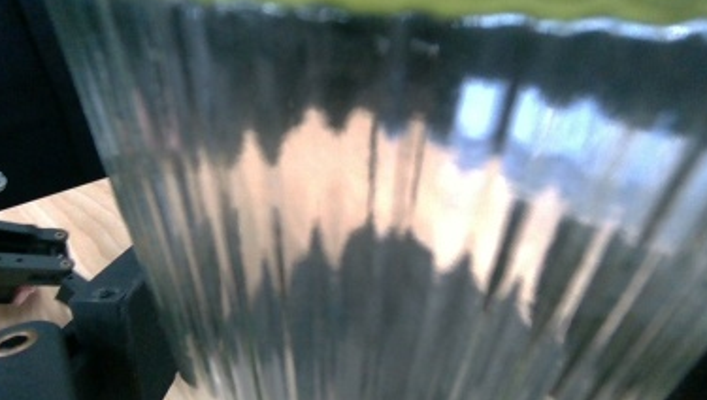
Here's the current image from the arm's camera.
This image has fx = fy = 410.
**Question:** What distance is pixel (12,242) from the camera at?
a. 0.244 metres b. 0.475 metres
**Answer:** a.

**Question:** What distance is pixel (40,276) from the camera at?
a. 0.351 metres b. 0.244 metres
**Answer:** b.

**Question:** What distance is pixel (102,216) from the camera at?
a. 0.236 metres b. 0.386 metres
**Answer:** b.

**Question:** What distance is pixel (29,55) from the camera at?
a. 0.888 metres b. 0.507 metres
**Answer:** a.

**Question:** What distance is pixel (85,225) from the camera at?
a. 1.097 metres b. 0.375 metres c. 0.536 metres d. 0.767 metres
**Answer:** b.

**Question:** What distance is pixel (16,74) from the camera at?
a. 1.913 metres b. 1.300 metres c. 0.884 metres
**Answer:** c.

